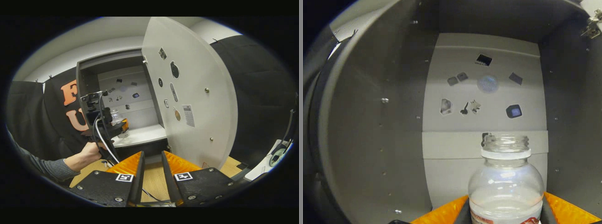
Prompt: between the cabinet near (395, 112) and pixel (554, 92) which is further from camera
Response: pixel (554, 92)

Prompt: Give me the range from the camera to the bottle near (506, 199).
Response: 3.3 inches

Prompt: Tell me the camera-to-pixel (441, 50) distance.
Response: 17.2 inches

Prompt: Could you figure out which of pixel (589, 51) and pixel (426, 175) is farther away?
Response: pixel (426, 175)

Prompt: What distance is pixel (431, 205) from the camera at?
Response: 12.5 inches

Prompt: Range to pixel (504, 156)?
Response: 3.8 inches

